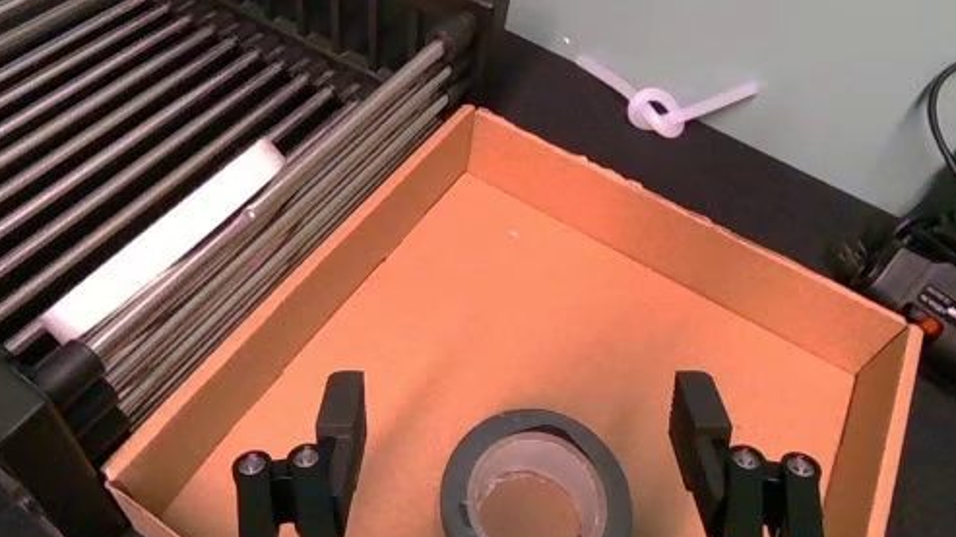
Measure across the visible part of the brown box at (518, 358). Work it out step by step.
Actual size ≈ 23.5 cm
Edge pixels: (217, 350), (913, 370)
Size in pixels = √((913 - 217)² + (370 - 350)²) = 696 px
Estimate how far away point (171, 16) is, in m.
0.41
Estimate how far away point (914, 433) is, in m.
0.29
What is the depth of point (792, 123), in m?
0.38
